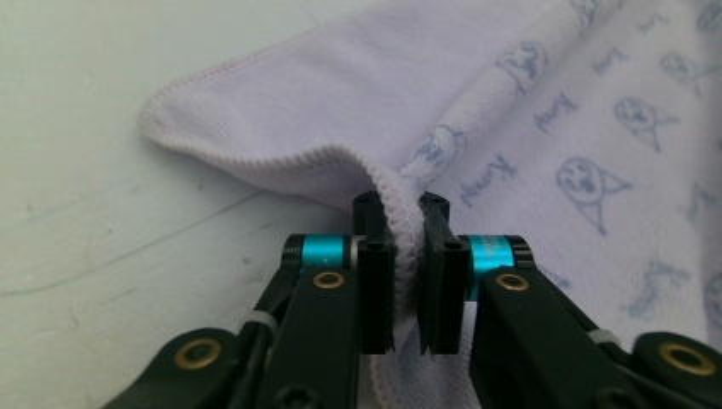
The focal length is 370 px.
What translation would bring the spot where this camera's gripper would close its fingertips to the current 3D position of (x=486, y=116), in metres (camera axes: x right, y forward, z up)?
(0.035, 0.018, 0.039)

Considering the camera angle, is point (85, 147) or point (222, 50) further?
point (222, 50)

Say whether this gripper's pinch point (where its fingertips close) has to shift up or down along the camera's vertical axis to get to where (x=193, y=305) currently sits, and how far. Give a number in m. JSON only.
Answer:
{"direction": "down", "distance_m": 0.019}

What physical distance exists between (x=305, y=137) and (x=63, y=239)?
0.241 feet

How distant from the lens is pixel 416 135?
12.8 centimetres

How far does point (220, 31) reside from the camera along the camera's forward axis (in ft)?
0.511

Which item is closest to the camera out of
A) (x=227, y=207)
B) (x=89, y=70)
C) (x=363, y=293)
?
(x=363, y=293)

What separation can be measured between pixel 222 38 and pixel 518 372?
159 mm

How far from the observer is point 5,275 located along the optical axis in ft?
0.312

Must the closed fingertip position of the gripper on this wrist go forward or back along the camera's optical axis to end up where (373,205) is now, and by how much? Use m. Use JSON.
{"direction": "back", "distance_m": 0.024}

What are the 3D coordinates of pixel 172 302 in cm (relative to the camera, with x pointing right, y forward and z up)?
(-5.0, 9.7, -2.6)

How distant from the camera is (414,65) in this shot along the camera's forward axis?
155 millimetres

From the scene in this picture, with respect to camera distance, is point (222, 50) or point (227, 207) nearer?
point (227, 207)

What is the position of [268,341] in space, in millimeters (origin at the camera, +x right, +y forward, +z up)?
(-15, 60, -22)

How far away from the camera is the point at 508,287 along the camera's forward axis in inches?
2.73

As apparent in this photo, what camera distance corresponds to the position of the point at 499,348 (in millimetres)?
63

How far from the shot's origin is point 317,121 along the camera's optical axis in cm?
12.3

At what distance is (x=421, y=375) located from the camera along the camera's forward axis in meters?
0.084

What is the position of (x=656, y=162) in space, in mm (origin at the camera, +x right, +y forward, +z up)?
(118, 147, 17)

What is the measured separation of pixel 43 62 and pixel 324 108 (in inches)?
4.13

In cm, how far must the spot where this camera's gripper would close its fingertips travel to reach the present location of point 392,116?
4.3

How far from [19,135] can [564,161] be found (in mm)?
184

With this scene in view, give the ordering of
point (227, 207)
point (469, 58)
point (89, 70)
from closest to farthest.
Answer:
point (227, 207)
point (89, 70)
point (469, 58)

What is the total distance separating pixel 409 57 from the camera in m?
0.157

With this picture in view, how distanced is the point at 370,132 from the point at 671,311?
0.101 m

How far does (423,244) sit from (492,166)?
0.183 ft
